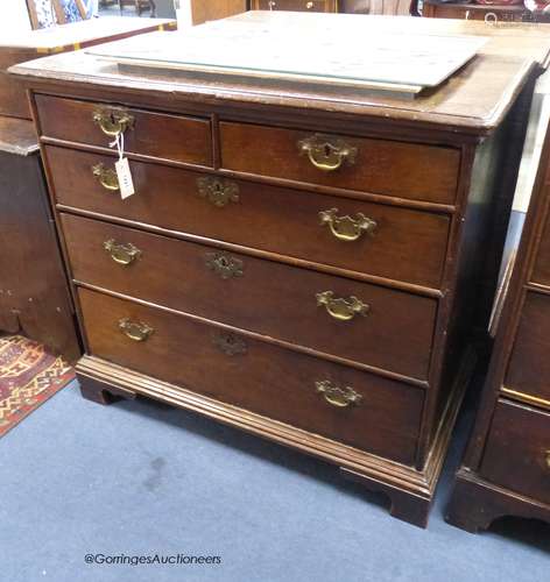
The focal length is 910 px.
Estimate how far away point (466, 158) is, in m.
1.55
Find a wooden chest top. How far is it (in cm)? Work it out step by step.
Location: (435, 106)
Edge pixels: (15, 73), (523, 83)
Span in the image = sqrt((523 - 15)^2 + (83 - 73)^2) = 508 px
Actual span ≈ 93.2 cm
Depth = focal length * actual span / span in the image = 910 * 93.2 / 508 = 167.0 cm
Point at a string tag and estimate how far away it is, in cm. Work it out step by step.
Location: (122, 169)
Edge pixels: (118, 134), (127, 197)
Span in the image = sqrt((127 - 118)^2 + (197 - 134)^2) = 64 px
Actual span ≈ 13.2 cm
Depth = focal length * actual span / span in the image = 910 * 13.2 / 64 = 187.7 cm
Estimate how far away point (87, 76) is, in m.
1.81
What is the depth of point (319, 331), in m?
1.87
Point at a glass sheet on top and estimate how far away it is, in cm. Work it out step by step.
Location: (301, 55)
Edge pixels: (87, 51), (469, 58)
Span in the image = sqrt((469 - 87)^2 + (58 - 51)^2) = 382 px
Actual span ≈ 75.7 cm
Depth = focal length * actual span / span in the image = 910 * 75.7 / 382 = 180.3 cm
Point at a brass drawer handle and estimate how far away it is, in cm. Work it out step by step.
Location: (328, 151)
Edge pixels: (298, 146), (354, 157)
Span in the image = sqrt((354 - 298)^2 + (157 - 146)^2) = 57 px
Actual span ≈ 10.3 cm
Depth = focal length * actual span / span in the image = 910 * 10.3 / 57 = 164.4 cm
